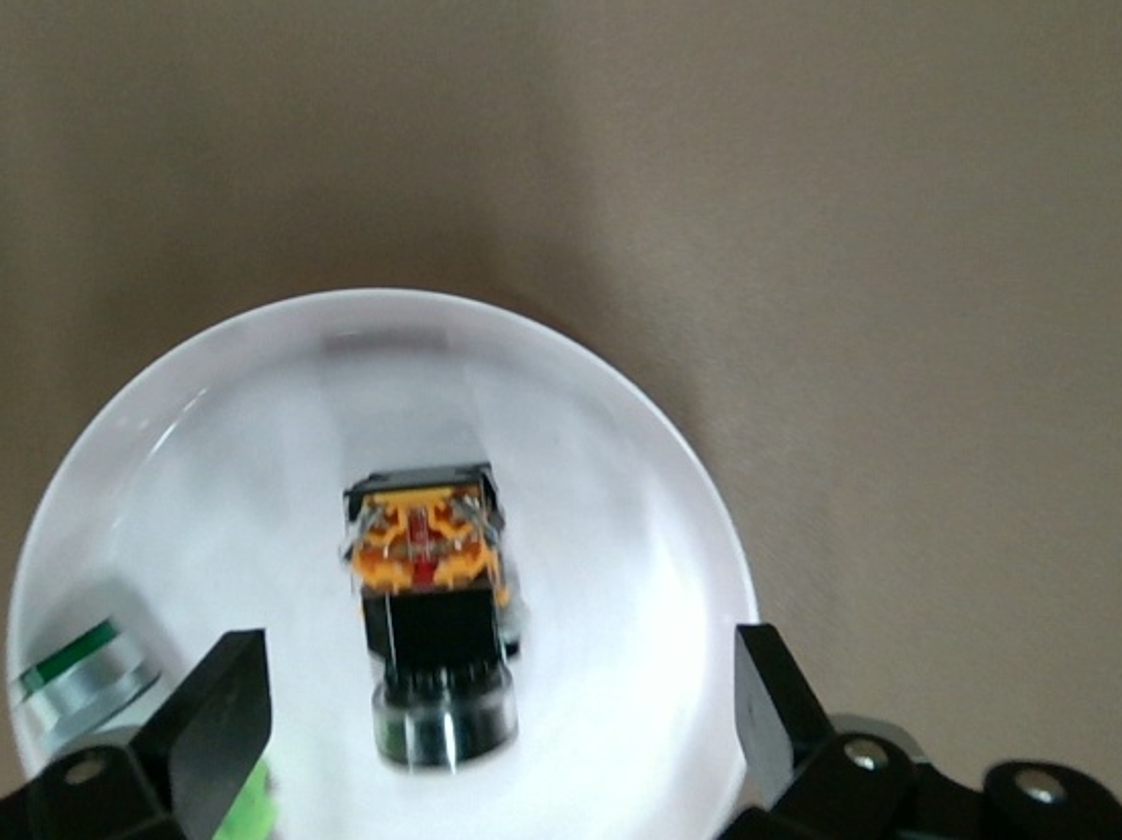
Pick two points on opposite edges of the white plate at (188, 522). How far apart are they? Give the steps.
Actual size ≈ 17.5 cm
Opposite edges: (21, 564), (745, 564)
Size in the image = 745 - 21 = 724 px
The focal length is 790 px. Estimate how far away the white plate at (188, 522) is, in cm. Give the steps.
Distance from the camera = focal length × actual size / size in the image = 790 × 17.5 / 724 = 19.1 cm
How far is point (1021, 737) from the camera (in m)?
0.210
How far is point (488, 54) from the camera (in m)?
0.199
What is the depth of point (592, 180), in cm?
20.1
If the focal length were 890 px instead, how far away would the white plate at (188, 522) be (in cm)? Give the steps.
Distance from the camera = focal length × actual size / size in the image = 890 × 17.5 / 724 = 21.5 cm
